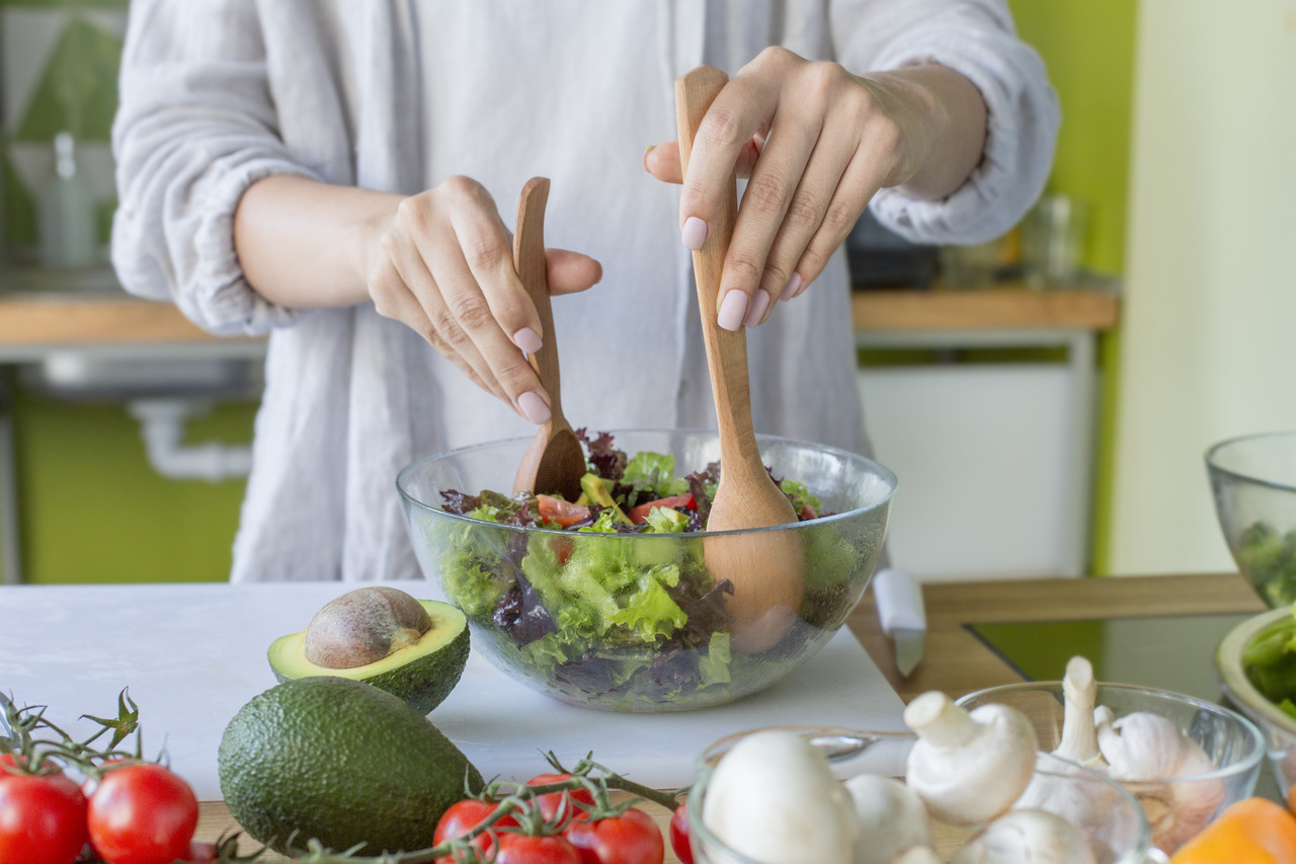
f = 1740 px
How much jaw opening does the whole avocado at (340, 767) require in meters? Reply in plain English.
The whole avocado at (340, 767) is roughly 0.070 m across.
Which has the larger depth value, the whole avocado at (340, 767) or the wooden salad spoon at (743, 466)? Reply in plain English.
Depth comparison of the whole avocado at (340, 767) and the wooden salad spoon at (743, 466): the farther is the wooden salad spoon.
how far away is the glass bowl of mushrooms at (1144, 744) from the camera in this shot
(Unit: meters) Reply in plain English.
The camera's distance to the glass bowl of mushrooms at (1144, 744) comes out to 0.686 m.
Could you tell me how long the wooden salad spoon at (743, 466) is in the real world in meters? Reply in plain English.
A ruler laid along the wooden salad spoon at (743, 466) would read about 0.284 m.
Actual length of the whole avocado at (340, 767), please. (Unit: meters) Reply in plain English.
Along its longest axis, the whole avocado at (340, 767) measures 0.108 m.
